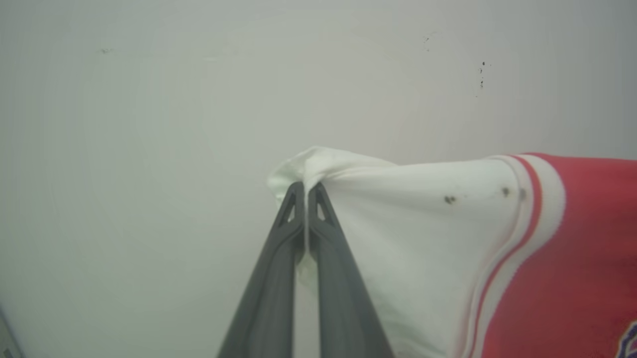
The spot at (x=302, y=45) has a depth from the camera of 0.390 m.
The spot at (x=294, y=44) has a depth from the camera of 0.388 m.
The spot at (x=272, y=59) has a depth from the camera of 0.383 m.
